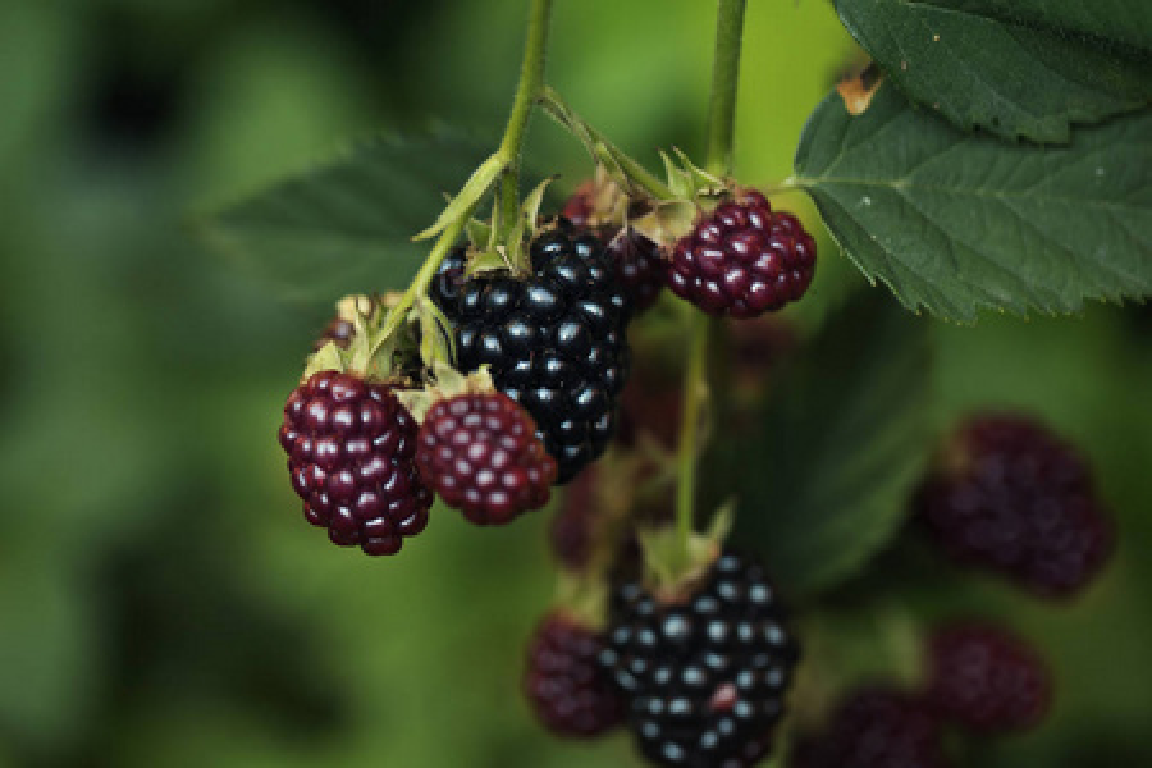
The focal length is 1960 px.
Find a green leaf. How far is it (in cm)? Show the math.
Location: (838, 449)
Opposite edges: (782, 584), (894, 305)
Size in pixels = sqrt((894 - 782)^2 + (584 - 305)^2) = 301 px
Real size ≈ 3.4 cm
Depth = focal length * real size / size in pixels = 1960 * 3.4 / 301 = 22.1 cm
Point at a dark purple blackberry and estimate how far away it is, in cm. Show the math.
Location: (549, 341)
Opposite edges: (456, 254), (602, 451)
Size in pixels = sqrt((602 - 456)^2 + (451 - 254)^2) = 245 px
Real size ≈ 2.1 cm
Depth = focal length * real size / size in pixels = 1960 * 2.1 / 245 = 16.8 cm
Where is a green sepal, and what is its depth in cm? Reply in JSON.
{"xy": [467, 195], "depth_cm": 16.8}
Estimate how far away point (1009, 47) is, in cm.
17.1
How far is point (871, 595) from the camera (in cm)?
23.3
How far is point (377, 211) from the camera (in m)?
0.22
